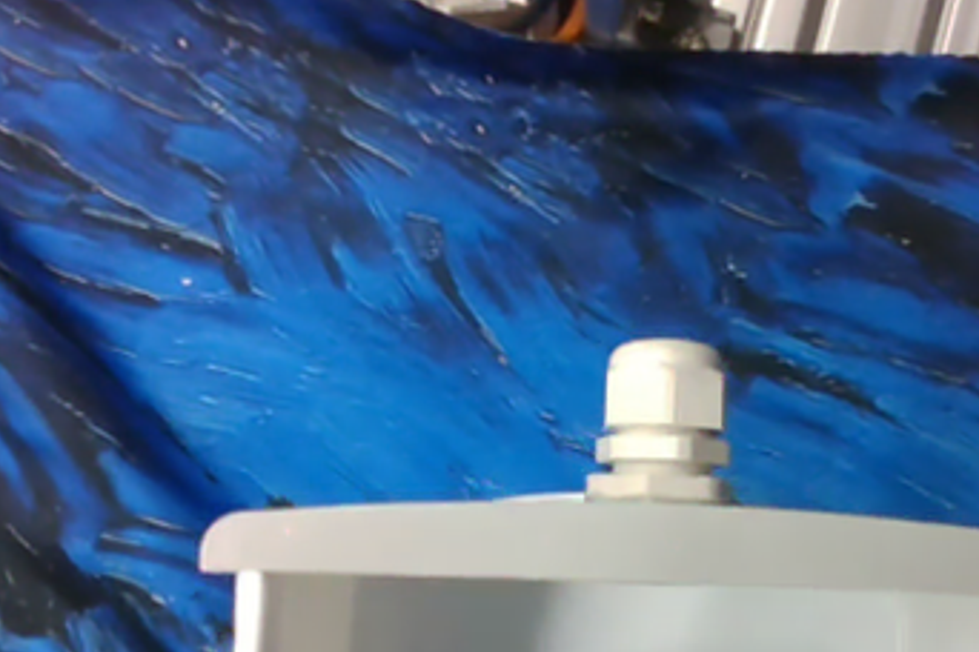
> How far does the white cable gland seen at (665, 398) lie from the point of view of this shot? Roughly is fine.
27 cm.
